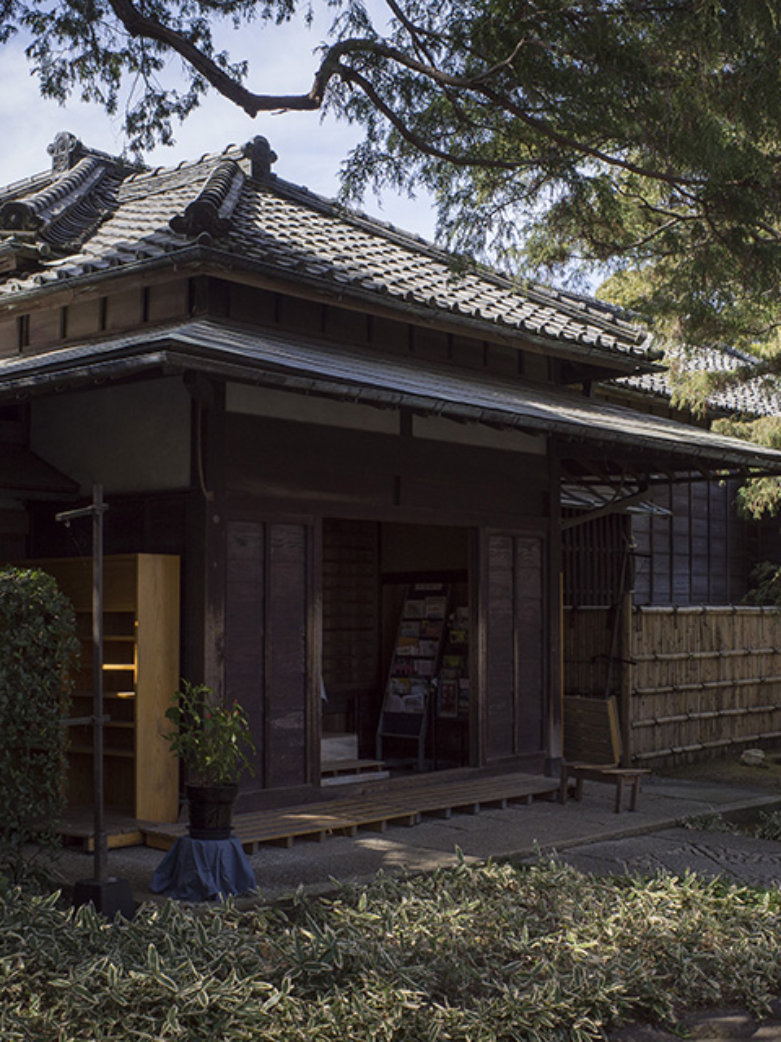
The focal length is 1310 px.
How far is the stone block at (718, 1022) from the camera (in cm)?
558.6
